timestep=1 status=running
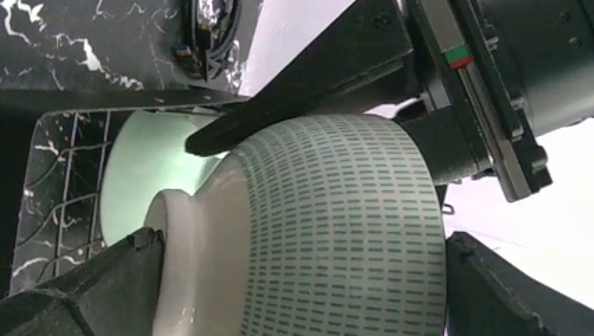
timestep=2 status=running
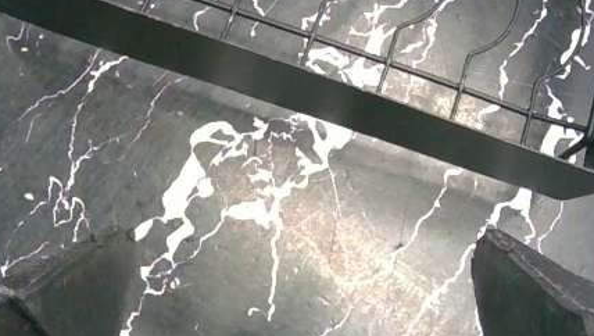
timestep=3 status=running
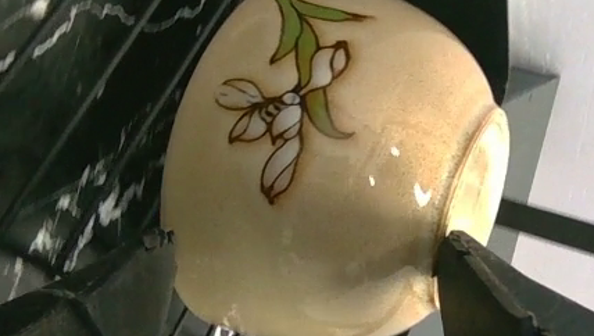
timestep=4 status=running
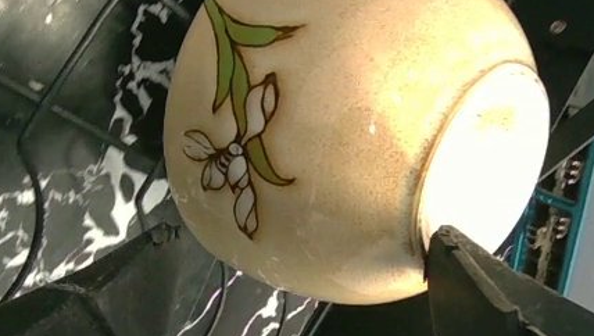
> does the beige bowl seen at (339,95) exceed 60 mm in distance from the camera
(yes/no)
yes
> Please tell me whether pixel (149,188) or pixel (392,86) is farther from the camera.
pixel (149,188)
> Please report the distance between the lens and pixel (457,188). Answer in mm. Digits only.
141
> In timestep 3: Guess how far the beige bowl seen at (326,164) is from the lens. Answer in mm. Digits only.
133
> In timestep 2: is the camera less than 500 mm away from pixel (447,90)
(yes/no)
yes
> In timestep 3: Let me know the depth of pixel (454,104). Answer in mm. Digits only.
140
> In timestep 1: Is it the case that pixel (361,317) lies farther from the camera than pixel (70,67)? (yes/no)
no
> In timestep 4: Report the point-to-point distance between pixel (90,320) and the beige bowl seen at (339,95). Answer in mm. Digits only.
64
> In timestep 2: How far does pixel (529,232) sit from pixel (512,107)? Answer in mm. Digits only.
63
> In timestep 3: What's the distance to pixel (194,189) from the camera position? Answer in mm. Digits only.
144
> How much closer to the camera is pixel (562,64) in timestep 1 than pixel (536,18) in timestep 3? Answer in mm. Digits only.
262
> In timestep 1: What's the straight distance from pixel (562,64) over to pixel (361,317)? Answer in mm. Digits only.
119
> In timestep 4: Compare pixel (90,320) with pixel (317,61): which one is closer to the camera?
pixel (90,320)
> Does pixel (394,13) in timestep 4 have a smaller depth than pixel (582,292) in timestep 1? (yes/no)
yes
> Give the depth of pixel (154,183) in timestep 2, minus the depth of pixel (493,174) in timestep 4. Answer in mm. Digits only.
120
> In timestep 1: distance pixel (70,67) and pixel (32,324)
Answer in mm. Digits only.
334
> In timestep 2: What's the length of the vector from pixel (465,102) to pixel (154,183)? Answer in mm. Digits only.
153
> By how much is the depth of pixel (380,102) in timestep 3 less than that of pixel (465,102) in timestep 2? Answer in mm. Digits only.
161
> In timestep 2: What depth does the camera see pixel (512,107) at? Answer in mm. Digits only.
269
